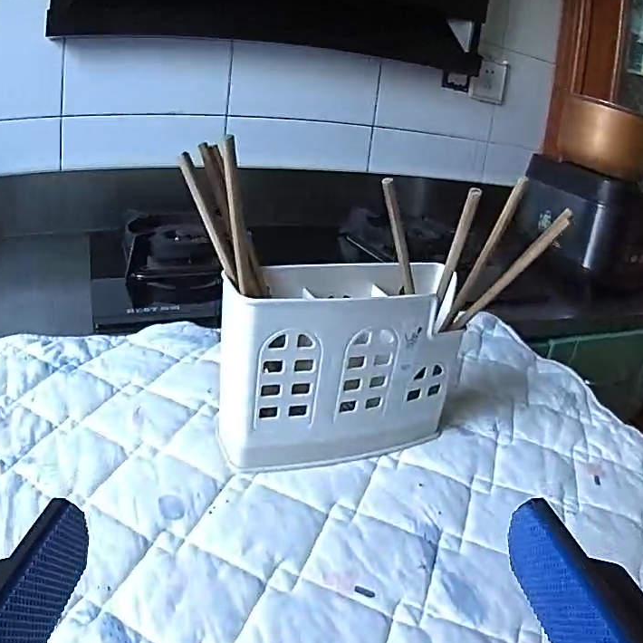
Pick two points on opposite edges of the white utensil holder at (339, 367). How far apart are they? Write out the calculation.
Physical size ≈ 15.6 cm
Edges: (336, 265), (343, 460)
Apparent size = √((343 - 336)² + (460 - 265)²) = 195 px
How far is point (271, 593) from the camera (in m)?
0.318
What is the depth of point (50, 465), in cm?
39.6
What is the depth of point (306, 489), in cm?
40.9
